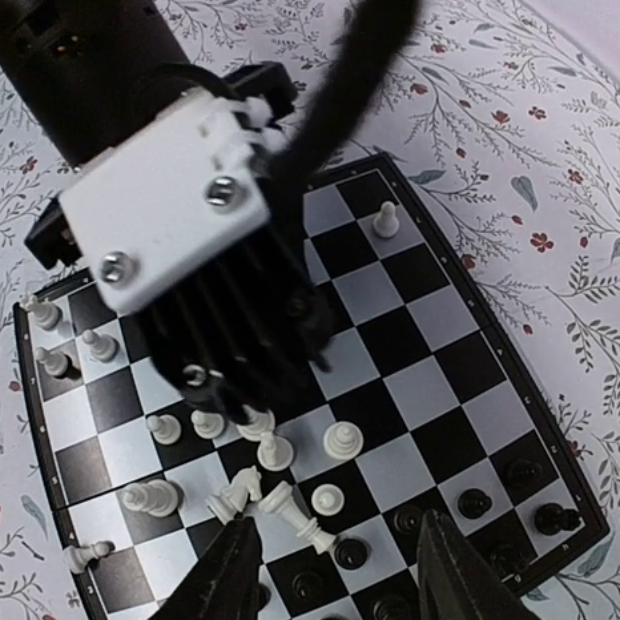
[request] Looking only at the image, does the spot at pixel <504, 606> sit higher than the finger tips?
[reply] no
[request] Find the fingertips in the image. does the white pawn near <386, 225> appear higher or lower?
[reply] higher
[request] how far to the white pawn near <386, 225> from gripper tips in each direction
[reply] right 3.3 centimetres, up 1.7 centimetres, forward 20.0 centimetres
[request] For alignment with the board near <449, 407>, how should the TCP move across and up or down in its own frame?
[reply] right 6.2 centimetres, down 5.9 centimetres
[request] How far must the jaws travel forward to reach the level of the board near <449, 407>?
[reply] 12.2 centimetres
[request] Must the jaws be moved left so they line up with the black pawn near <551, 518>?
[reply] no
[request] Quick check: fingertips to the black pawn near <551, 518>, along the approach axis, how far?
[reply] 6.8 centimetres
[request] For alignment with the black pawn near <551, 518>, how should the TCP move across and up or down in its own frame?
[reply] right 11.2 centimetres, down 9.5 centimetres
